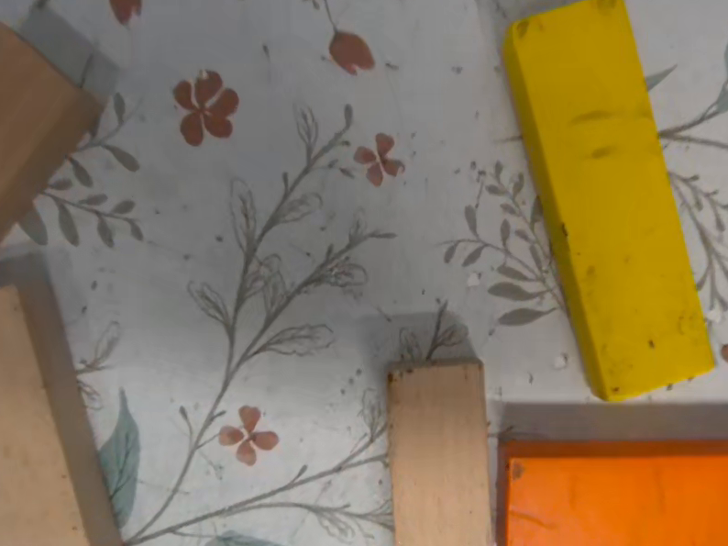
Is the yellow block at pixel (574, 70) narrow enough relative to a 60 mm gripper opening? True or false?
True.
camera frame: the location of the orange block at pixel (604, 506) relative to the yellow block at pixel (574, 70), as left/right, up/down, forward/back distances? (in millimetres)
Right 9 mm / down 99 mm / forward 7 mm.
